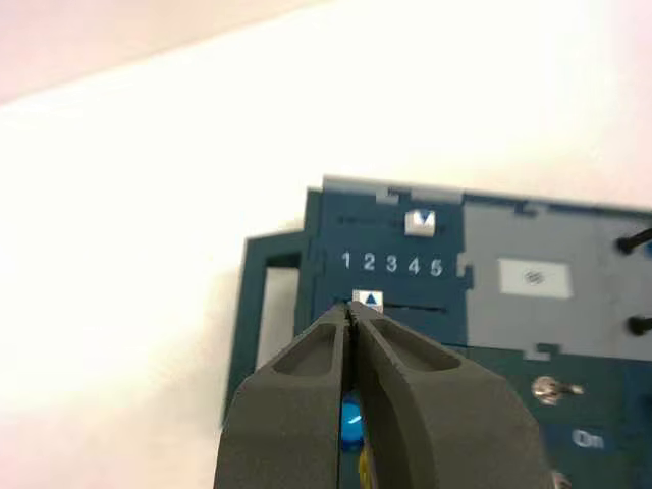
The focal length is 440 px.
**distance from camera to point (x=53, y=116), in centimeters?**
The depth is 41.1 centimeters.

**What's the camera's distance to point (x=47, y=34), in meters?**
That's 0.367 meters.

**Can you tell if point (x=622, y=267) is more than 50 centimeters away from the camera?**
No

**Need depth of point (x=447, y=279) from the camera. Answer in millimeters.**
Somewhere near 297 millimeters.

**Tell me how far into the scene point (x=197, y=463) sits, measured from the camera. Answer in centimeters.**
Looks like 32.4 centimeters.

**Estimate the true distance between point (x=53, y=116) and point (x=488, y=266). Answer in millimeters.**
My estimate is 408 millimeters.

